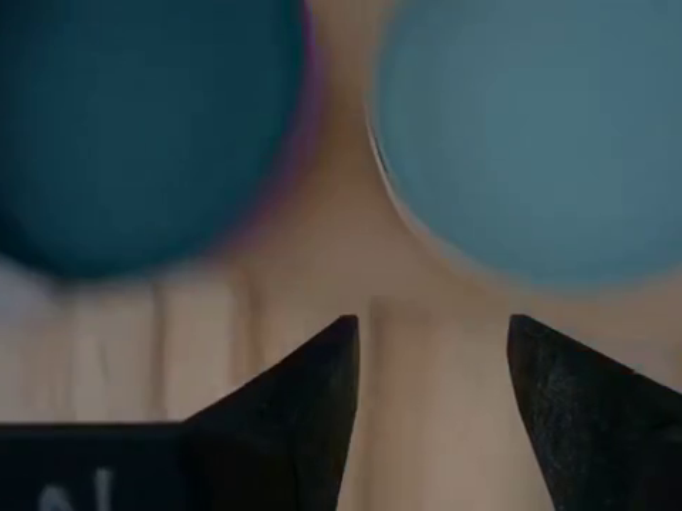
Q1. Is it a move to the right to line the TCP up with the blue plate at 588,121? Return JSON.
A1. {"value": true}

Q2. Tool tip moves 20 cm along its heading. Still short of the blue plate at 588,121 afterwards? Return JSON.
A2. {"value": false}

